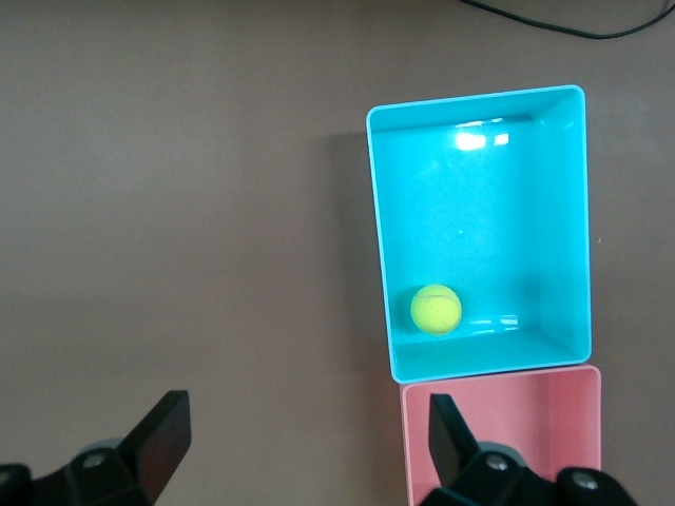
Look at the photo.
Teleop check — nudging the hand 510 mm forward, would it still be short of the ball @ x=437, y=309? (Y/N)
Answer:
N
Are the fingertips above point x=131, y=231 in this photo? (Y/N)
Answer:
N
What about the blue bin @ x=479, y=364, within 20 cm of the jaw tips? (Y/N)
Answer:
N
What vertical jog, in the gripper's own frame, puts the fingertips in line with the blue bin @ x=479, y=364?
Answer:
down: 111 mm
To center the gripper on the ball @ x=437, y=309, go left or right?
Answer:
right
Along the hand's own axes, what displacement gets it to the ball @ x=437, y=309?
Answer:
right: 135 mm / down: 49 mm / forward: 341 mm
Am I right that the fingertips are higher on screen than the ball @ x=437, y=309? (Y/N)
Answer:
N
